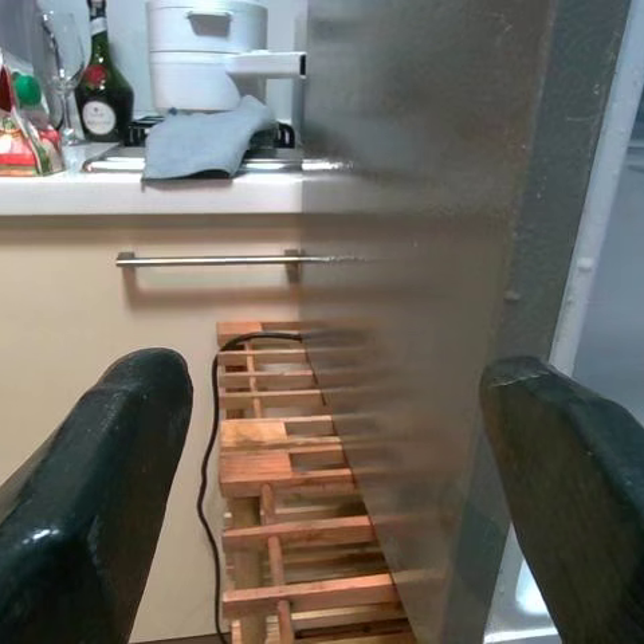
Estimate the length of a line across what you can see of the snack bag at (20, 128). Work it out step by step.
Real size ~ 12.0 cm
Edge pixels: (20, 61), (20, 175)
Size in the image = 175 - 61 = 114 px
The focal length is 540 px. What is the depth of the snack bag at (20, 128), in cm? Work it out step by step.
Depth = focal length * real size / size in the image = 540 * 12.0 / 114 = 56.8 cm
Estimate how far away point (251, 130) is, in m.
0.642
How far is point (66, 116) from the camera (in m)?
0.942
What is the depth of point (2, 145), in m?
0.547
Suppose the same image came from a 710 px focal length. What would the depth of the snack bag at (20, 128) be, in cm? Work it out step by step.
Depth = focal length * real size / size in the image = 710 * 12.0 / 114 = 74.7 cm
